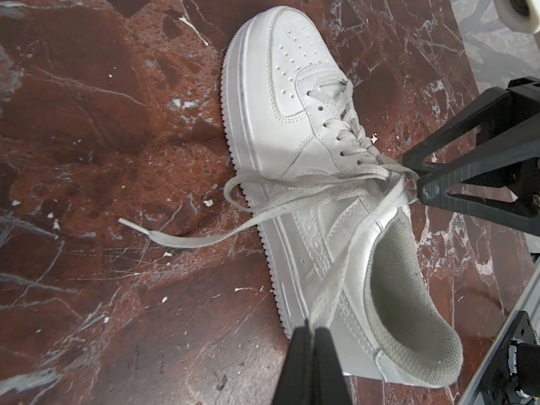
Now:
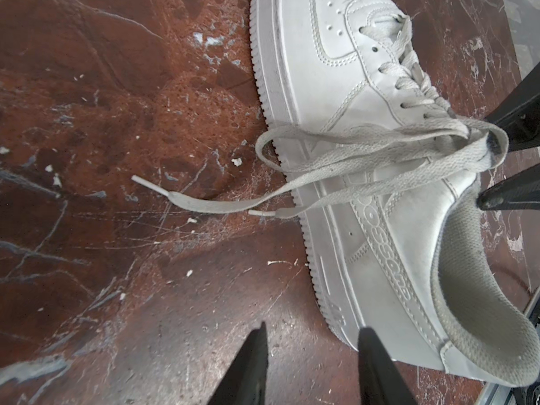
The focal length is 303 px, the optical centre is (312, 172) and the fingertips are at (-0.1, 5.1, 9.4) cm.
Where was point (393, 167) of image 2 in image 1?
[333, 205]
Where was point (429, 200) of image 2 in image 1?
[360, 231]
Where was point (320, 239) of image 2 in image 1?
[281, 267]
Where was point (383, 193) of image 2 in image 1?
[325, 226]
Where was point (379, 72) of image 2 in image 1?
[324, 126]
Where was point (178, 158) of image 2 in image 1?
[157, 202]
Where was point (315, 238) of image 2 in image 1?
[277, 267]
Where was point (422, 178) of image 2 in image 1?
[354, 213]
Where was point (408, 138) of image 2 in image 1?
[342, 181]
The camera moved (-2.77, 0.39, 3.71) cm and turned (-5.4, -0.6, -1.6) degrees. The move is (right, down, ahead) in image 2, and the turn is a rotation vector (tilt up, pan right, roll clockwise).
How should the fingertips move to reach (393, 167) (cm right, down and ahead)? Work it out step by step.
Same point in image 1: (333, 205)
Lens distortion: small
Corrected for the turn = (333, 205) rotated by (5.4, 0.6, 1.6) degrees = (336, 177)
Shift in x = 336 − 393 = -57 px
Pixels from centre = 336 − 312 = 24 px
Depth = (focal length × move right − pixels from centre × move ahead) / shift = (303 × (-2.77) − 24 × 3.71) / (-57) = (-839.31 − 89.04) / (-57) = -928.35 / (-57) = 16.3 cm
Right of the camera = (x − centre x) × depth / focal length = (393 − 312) × 16.3 / 303 = 4.4 cm
Down from the camera = (y − centre y) × depth / focal length = (167 − 172) × 16.3 / 303 = -0.3 cm
Offset = (right, down, depth) − fingertips = (4.4, -0.3, 16.3) − (-0.1, 5.1, 9.4) = (4.5, -5.4, 6.9) cm
Between the fingers? no
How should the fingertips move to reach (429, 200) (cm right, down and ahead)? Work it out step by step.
Same point in image 1: (360, 231)
Lens distortion: small
Corrected for the turn = (360, 231) rotated by (5.4, 0.6, 1.6) degrees = (361, 203)
Shift in x = 361 − 429 = -68 px
Pixels from centre = 361 − 312 = 49 px
Depth = (focal length × move right − pixels from centre × move ahead) / shift = (303 × (-2.77) − 49 × 3.71) / (-68) = (-839.31 − 181.79) / (-68) = -1021.1 / (-68) = 15.0 cm
Right of the camera = (x − centre x) × depth / focal length = (429 − 312) × 15.0 / 303 = 5.8 cm
Down from the camera = (y − centre y) × depth / focal length = (200 − 172) × 15.0 / 303 = 1.4 cm
Offset = (right, down, depth) − fingertips = (5.8, 1.4, 15.0) − (-0.1, 5.1, 9.4) = (5.9, -3.7, 5.6) cm
Between the fingers? no
